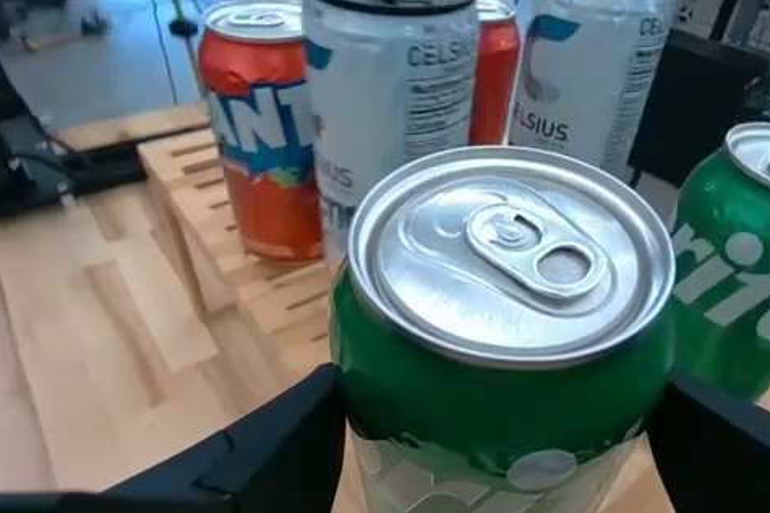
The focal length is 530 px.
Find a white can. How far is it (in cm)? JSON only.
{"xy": [389, 54], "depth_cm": 15.2}
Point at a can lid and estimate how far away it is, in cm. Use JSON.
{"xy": [513, 249], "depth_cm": 8.6}
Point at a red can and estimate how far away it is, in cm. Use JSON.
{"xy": [250, 54], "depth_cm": 21.9}
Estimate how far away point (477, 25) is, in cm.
16.4
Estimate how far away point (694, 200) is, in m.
0.179
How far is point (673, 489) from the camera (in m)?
0.093
